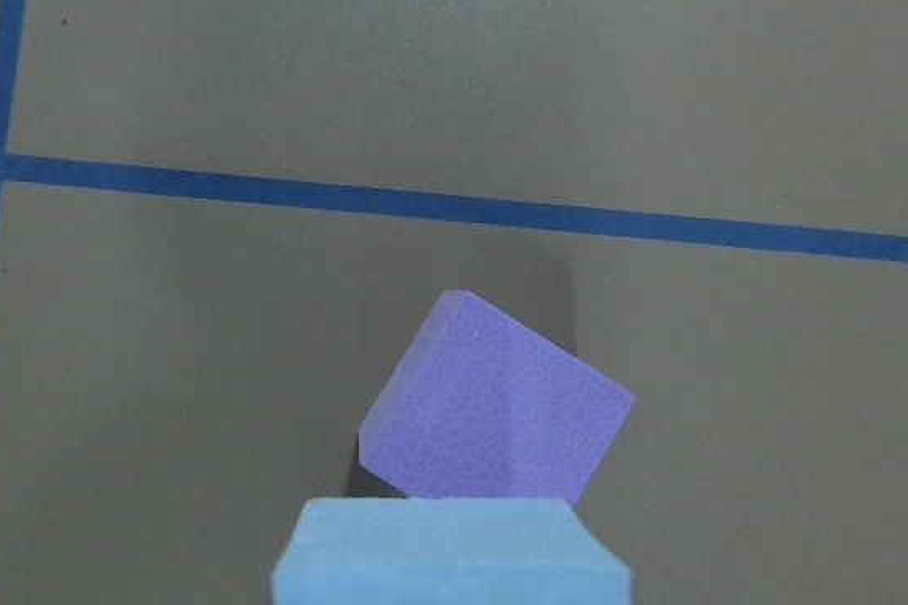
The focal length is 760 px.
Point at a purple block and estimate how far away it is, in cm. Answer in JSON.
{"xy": [487, 409], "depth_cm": 22.8}
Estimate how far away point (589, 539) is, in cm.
13.8
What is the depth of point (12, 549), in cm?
27.8
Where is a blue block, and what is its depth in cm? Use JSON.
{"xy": [366, 564], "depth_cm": 12.9}
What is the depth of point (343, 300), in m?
0.288
